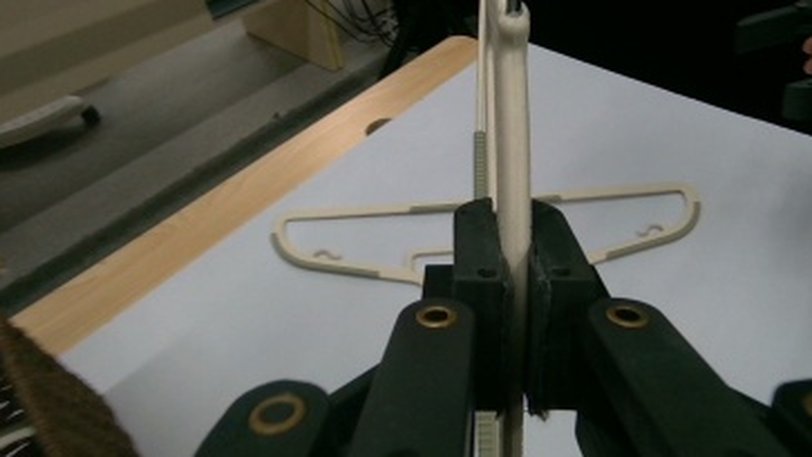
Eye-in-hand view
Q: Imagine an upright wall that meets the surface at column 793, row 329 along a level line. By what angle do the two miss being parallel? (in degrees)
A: 90°
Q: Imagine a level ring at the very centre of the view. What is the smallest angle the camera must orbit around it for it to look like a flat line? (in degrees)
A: 48°
